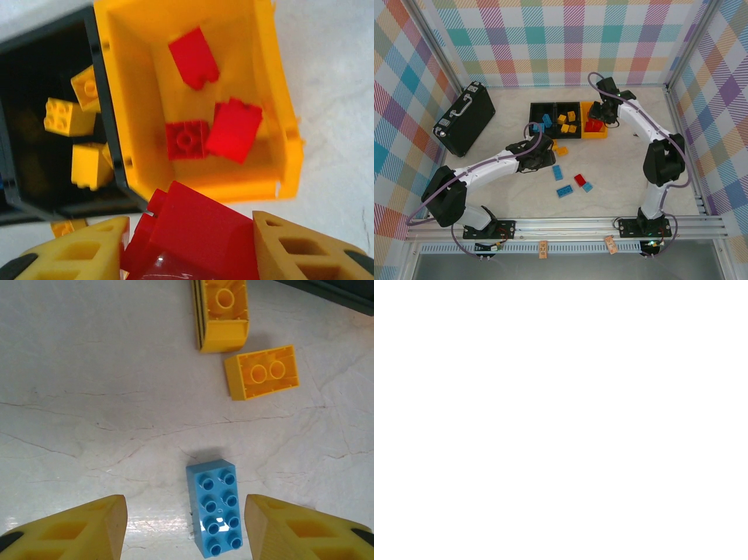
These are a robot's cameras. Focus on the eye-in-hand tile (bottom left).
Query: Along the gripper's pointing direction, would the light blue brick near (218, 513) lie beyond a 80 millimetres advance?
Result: Nope
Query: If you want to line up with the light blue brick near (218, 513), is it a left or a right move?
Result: Right
